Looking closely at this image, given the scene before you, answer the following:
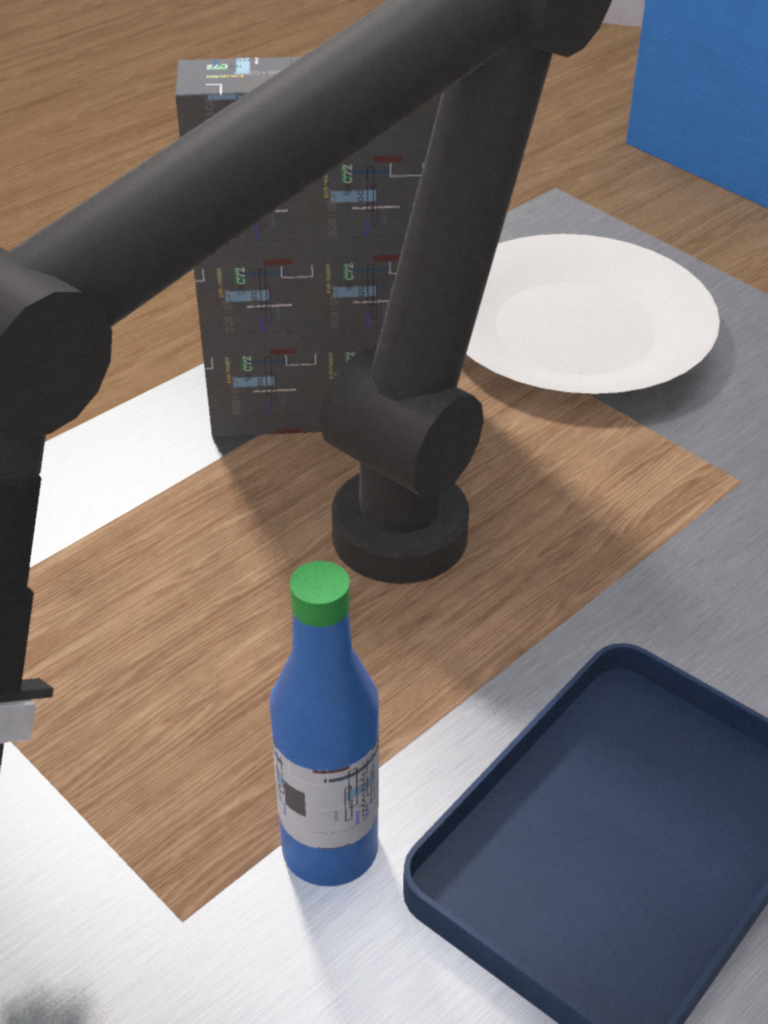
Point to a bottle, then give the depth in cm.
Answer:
(325,737), 71.7 cm

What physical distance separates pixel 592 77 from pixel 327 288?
268.5 centimetres

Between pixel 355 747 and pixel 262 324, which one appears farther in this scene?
pixel 262 324

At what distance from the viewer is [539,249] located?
1.304 metres

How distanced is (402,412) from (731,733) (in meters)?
0.306

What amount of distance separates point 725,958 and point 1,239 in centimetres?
249.4

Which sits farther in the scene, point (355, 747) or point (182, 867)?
point (182, 867)

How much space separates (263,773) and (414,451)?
23.4 centimetres

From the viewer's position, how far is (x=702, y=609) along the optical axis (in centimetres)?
98.2

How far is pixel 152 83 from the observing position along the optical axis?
135.41 inches

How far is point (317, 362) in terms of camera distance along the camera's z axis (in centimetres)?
107.9

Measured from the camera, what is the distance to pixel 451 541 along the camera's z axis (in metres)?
0.987

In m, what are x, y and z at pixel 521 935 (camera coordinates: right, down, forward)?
(0.080, 0.246, 0.786)

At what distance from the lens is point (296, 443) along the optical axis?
3.666 feet

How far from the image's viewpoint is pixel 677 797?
85.8cm

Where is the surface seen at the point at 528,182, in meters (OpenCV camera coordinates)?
(0.329, -0.750, 3.077)

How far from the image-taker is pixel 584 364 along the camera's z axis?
119.3 centimetres

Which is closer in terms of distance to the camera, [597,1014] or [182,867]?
[597,1014]
